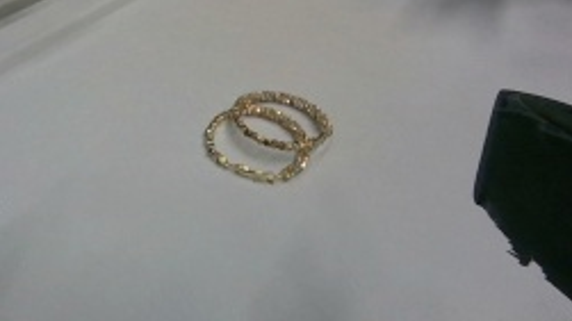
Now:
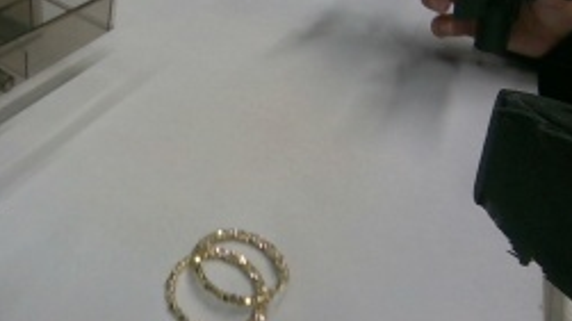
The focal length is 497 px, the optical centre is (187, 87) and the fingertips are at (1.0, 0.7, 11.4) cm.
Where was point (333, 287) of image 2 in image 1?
[379, 144]
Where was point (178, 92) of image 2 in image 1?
out of view
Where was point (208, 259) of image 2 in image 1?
[248, 115]
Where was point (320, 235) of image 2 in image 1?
[365, 102]
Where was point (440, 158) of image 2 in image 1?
[495, 49]
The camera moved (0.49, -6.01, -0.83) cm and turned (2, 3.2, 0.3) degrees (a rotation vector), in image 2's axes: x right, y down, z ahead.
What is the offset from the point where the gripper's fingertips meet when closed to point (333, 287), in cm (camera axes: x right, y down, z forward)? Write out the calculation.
Same point in image 1: (379, 144)
Lens distortion: small
Corrected for the turn = (379, 144) rotated by (-2, -3.2, -0.3) degrees = (349, 159)
Disparity in y = 159 - 287 = -128 px
Pixels from centre = 159 - 87 = 72 px
Depth = (focal length * move down - pixels from centre * move ahead) / disparity = (497 * (-6.01) - 72 * (-0.83)) / (-128) = (-2986.97 - (-59.76)) / (-128) = -2927.21 / (-128) = 22.9 cm
Right of the camera = (x - centre x) * depth / focal length = (333 - 187) * 22.9 / 497 = 6.7 cm
Down from the camera = (y - centre y) * depth / focal length = (287 - 87) * 22.9 / 497 = 9.2 cm
Offset = (right, down, depth) - fingertips = (6.7, 9.2, 22.9) - (1.0, 0.7, 11.4) = (5.7, 8.5, 11.5) cm
Is that point where the fingertips would close? no
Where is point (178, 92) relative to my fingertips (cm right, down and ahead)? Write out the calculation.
Same point in image 1: out of view, so can't triangulate
Depth by eye ≈ 33.7 cm
Right of the camera = (x - centre x) * depth / focal length = (178 - 187) * 33.7 / 497 = -0.6 cm
Down from the camera = (y - centre y) * depth / focal length = (92 - 87) * 33.7 / 497 = 0.3 cm
Offset = (right, down, depth) - fingertips = (-0.6, 0.3, 33.7) - (1.0, 0.7, 11.4) = (-1.6, -0.4, 22.3) cm
Is that point where the fingertips would close? no
